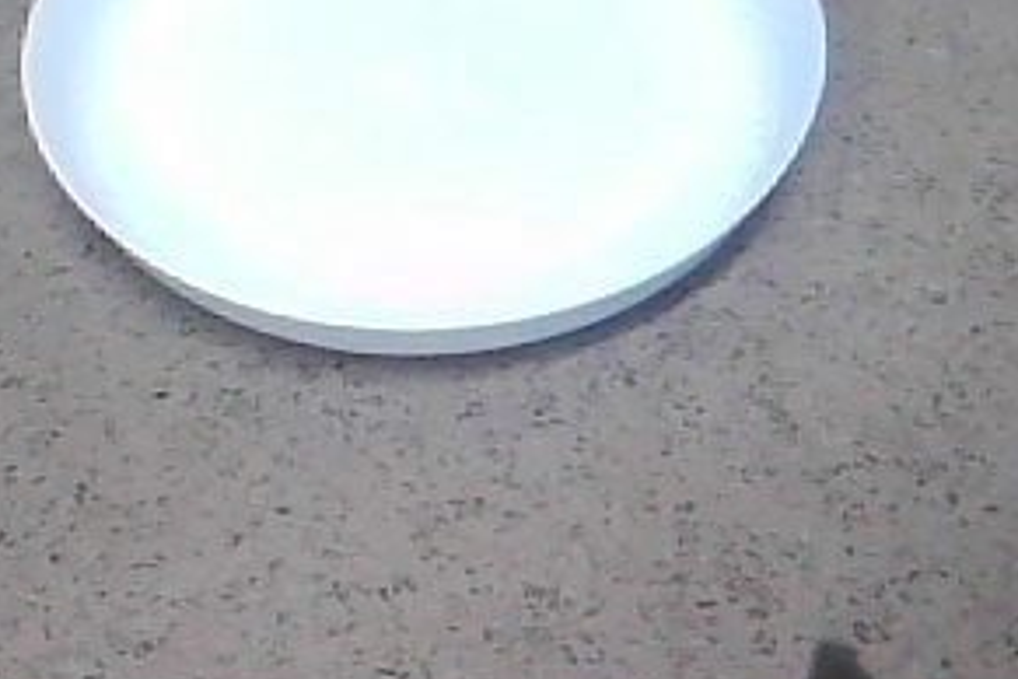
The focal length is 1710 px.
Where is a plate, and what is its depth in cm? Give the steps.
Position in the image: (404, 71)
Edges: (22, 73), (823, 73)
Size in the image = 823 - 22 = 801 px
Real size ≈ 18.1 cm
Distance from the camera = focal length · real size / size in the image = 1710 · 18.1 / 801 = 38.6 cm
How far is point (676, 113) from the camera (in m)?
0.396
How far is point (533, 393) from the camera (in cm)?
35.4
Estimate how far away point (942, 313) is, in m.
0.363
